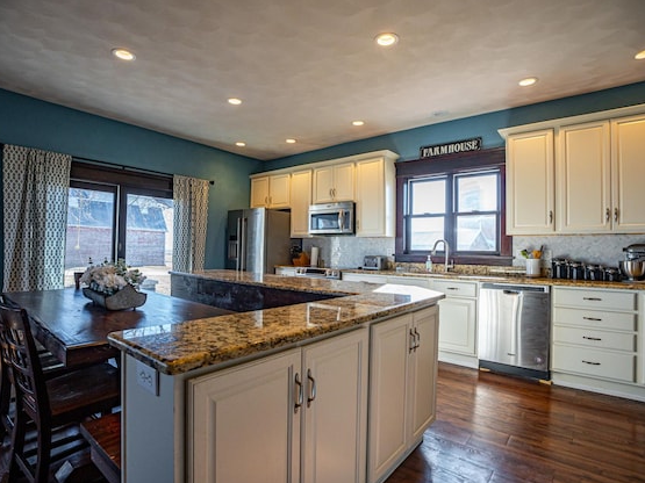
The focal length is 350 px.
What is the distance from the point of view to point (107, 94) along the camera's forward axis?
361cm

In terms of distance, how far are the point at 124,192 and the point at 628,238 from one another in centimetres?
555

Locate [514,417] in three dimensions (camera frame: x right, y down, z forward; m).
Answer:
(1.34, 1.23, 2.45)

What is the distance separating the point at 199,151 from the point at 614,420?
5523mm

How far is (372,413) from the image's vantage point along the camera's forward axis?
5.00 feet

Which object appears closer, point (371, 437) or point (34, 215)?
point (371, 437)

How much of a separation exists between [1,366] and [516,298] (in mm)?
3885

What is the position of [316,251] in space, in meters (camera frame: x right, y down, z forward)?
(-0.09, 0.15, 5.36)

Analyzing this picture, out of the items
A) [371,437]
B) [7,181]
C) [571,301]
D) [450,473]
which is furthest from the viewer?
[7,181]

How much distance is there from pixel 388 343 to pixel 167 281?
416 centimetres

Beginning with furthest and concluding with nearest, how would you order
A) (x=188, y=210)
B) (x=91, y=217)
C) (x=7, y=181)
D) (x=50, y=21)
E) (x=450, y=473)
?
(x=188, y=210) > (x=91, y=217) > (x=7, y=181) > (x=50, y=21) > (x=450, y=473)

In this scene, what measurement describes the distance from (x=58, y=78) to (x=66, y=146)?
38.2 inches

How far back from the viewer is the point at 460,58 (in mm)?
2809

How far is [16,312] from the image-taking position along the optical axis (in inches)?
57.7

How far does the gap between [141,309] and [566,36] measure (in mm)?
3435

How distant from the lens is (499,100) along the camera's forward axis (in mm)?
3613

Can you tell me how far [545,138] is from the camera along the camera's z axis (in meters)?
3.39

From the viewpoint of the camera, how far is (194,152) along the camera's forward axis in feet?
17.3

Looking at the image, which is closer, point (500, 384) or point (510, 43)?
point (510, 43)

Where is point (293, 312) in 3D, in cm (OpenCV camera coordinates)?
(-12, 30, 145)

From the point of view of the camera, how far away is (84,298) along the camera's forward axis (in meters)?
2.48

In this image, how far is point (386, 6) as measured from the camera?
7.23 ft

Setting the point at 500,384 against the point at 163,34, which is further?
the point at 500,384
